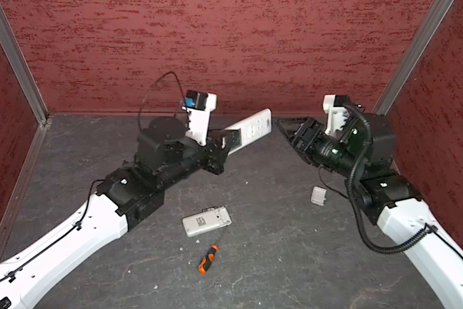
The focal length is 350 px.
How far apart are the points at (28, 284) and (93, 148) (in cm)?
75.9
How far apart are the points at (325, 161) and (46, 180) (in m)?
0.804
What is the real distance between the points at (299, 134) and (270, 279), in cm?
40.9
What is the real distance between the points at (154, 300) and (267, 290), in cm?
27.8
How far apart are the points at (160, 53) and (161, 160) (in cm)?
62.4
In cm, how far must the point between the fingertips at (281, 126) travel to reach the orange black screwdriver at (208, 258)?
38.3
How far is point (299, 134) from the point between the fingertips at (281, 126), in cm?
9.0
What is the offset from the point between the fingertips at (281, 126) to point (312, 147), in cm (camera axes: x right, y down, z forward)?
4.0, 4.5, -8.4
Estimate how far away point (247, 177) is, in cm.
107.7
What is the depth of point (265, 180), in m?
1.067
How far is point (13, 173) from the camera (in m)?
1.106
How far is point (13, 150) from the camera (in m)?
1.093
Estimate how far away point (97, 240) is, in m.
0.487
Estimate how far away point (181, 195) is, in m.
1.029
